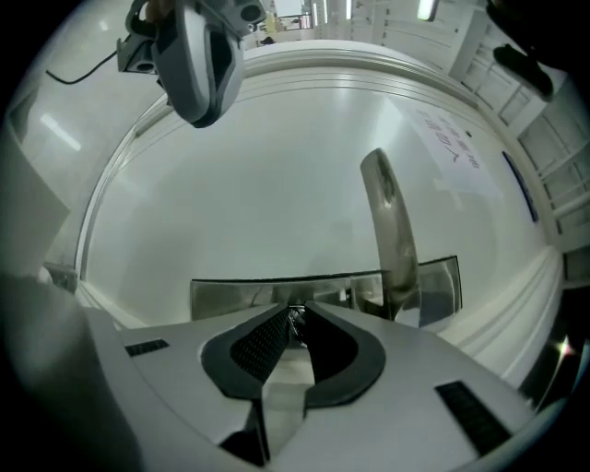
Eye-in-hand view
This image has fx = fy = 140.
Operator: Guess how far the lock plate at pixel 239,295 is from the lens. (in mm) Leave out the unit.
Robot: 133
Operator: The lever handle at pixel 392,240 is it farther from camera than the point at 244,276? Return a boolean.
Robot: False
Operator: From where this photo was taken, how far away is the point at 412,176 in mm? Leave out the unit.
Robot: 156
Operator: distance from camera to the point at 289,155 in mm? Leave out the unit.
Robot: 185
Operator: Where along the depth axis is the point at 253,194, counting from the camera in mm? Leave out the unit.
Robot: 171
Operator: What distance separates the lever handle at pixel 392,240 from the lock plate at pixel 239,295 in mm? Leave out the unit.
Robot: 145
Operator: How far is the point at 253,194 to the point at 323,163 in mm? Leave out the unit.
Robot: 103
